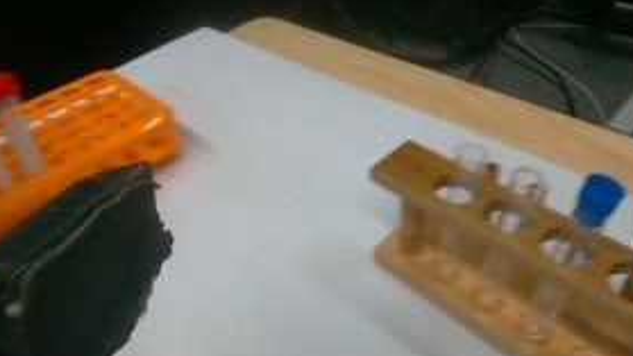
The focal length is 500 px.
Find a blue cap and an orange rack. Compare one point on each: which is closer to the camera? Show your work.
Blue cap: at (602, 191), depth ≈ 19.8 cm
Orange rack: at (100, 125), depth ≈ 39.2 cm
Comparison: 19.8 < 39.2
Closer to the camera: blue cap
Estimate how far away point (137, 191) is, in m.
0.08
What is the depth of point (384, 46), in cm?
167.9
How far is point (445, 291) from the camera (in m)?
0.29
